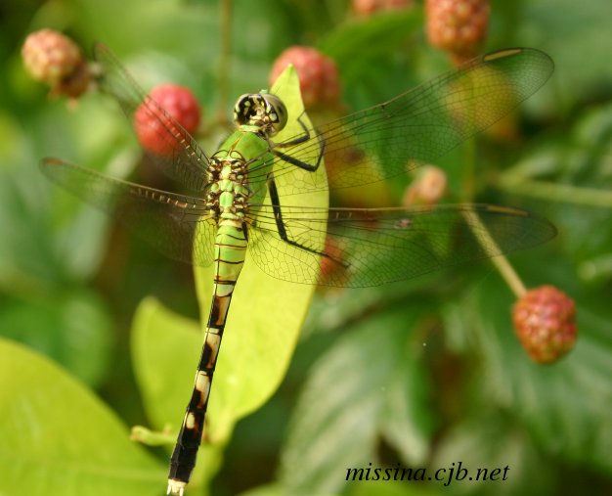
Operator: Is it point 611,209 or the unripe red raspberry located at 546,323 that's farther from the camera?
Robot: point 611,209
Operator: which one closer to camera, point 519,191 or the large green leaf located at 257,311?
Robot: large green leaf located at 257,311
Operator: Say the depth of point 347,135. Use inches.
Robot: 6.0
